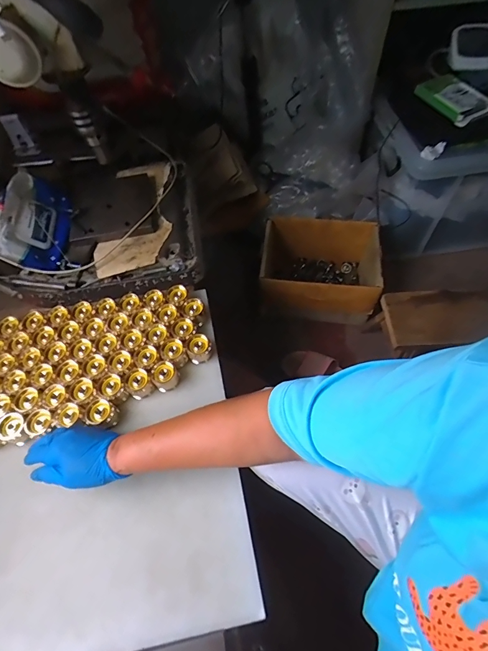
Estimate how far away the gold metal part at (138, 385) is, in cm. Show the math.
Edge pixels: (132, 370), (145, 397)
Physical size ≈ 4.9 cm
Apparent size = √((145 − 132)² + (397 − 370)²) = 30 px
Focal length ≈ 360 px
Distance from the camera = focal length × physical size / apparent size = 360 × 4.9 / 30 = 58.8 cm
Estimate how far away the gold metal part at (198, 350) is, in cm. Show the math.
Edge pixels: (198, 333), (198, 364)
Physical size ≈ 5.2 cm
Apparent size = 364 − 333 = 31 px
Distance from the camera = focal length × physical size / apparent size = 360 × 5.2 / 31 = 60.4 cm
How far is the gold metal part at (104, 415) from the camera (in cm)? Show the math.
Edge pixels: (84, 414), (119, 413)
Physical size ≈ 5.6 cm
Apparent size = √((119 − 84)² + (414 − 413)²) = 35 px
Distance from the camera = focal length × physical size / apparent size = 360 × 5.6 / 35 = 57.6 cm
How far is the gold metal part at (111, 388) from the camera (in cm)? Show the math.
Edge pixels: (113, 373), (113, 403)
Physical size ≈ 4.9 cm
Apparent size = 403 − 373 = 30 px
Distance from the camera = focal length × physical size / apparent size = 360 × 4.9 / 30 = 58.8 cm
